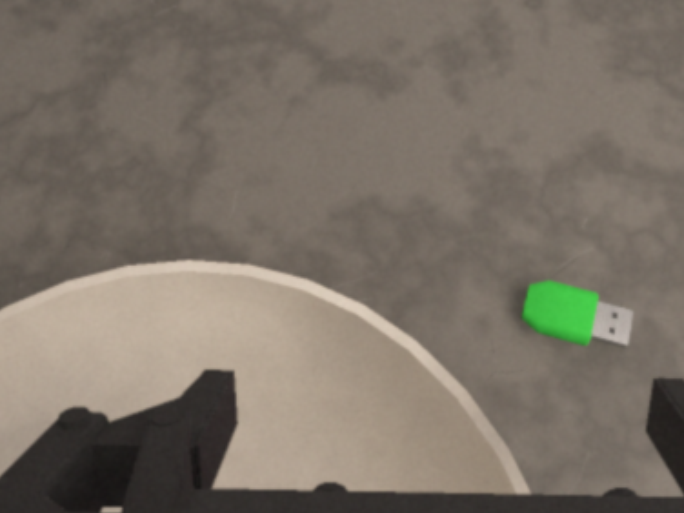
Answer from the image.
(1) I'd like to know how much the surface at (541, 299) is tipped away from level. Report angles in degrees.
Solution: 10°
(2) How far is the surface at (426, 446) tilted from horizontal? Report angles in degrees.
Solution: 50°
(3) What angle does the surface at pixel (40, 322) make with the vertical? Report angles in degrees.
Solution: 13°
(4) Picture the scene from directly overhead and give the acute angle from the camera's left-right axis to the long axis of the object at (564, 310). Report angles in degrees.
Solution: 19°
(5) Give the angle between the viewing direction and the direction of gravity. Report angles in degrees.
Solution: 22°
